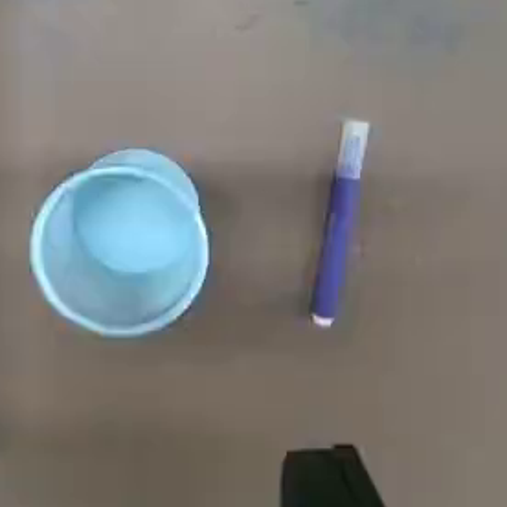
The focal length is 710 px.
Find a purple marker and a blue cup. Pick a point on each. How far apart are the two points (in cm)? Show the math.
Purple marker: pixel (346, 186), depth ≈ 43.9 cm
Blue cup: pixel (122, 237), depth ≈ 45.4 cm
Difference in the image plane ≈ 14.3 cm
Depth difference = 45.4 − 43.9 = 1.5 cm
Straight-line distance = √(difference in the image plane² + depth difference²) = √(14.3² + 1.5²) = 14.4 cm
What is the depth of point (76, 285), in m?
0.403
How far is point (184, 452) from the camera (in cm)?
49.4
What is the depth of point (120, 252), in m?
0.457
